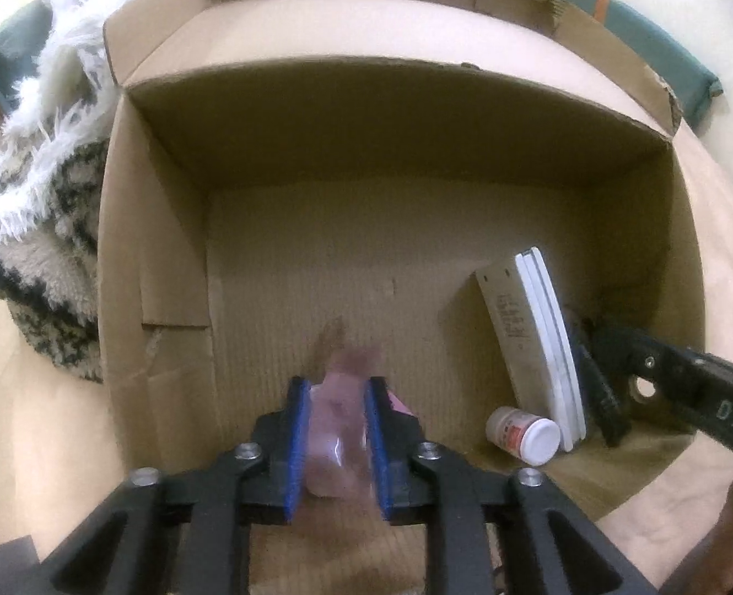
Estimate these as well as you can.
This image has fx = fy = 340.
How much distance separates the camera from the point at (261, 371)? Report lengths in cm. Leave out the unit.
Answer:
17.9
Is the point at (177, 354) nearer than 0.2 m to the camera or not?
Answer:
yes
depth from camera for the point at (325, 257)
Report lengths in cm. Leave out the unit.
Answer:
19.0
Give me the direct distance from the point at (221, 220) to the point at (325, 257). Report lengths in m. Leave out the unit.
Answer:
0.065
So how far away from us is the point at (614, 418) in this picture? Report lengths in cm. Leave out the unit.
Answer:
15.4
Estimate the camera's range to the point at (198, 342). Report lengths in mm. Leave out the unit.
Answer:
156
